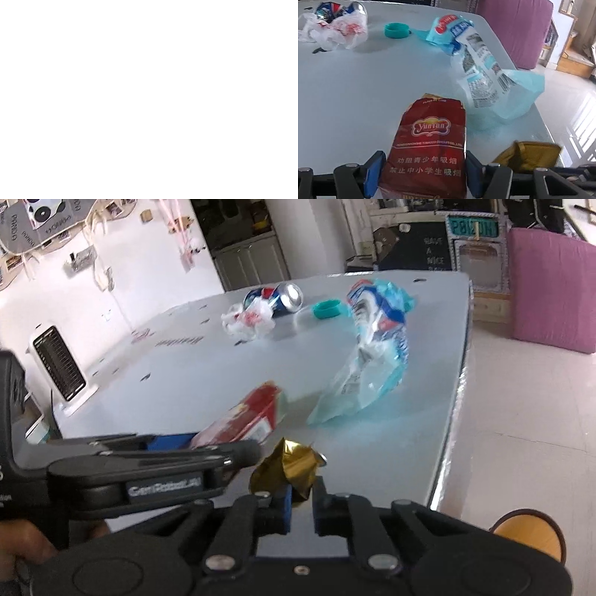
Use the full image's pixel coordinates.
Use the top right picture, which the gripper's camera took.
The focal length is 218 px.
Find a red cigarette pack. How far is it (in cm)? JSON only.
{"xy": [430, 143], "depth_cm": 13.7}
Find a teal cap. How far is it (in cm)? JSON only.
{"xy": [397, 30], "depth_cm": 38.5}
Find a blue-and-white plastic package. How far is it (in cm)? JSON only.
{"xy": [482, 67], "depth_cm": 25.6}
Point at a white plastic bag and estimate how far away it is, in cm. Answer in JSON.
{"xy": [331, 29], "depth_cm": 28.4}
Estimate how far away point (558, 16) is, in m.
1.841
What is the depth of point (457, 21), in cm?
30.4
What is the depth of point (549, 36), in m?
2.023
